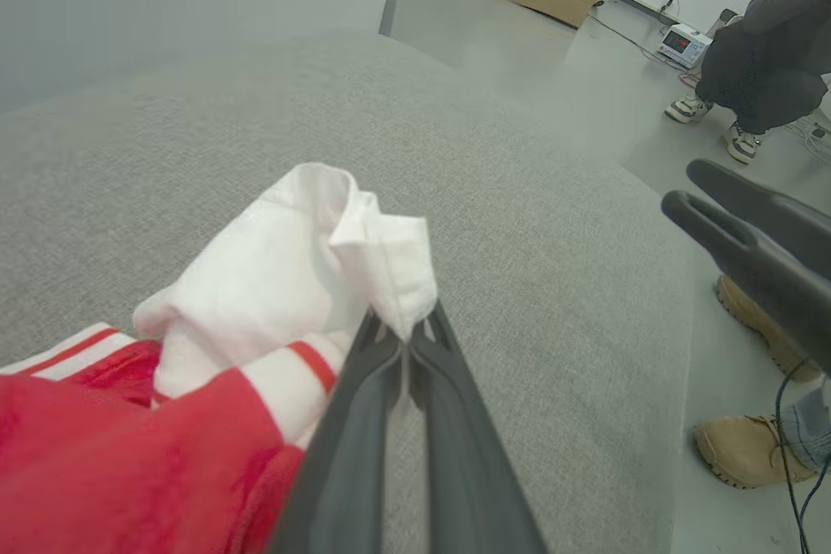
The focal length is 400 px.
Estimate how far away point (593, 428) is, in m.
0.215
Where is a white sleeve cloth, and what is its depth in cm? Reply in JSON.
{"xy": [295, 265], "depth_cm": 13.1}
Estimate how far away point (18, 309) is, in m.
0.161
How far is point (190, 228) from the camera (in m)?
0.211
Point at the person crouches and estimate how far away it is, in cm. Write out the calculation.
Pixel: (773, 64)
Endpoints: (739, 19), (824, 95)
Span in the image = √((824 − 739)² + (95 − 19)²) = 114 px
True span ≈ 42.6 cm
Distance from the camera = focal length × true span ÷ span in the image = 400 × 42.6 ÷ 114 = 149.5 cm
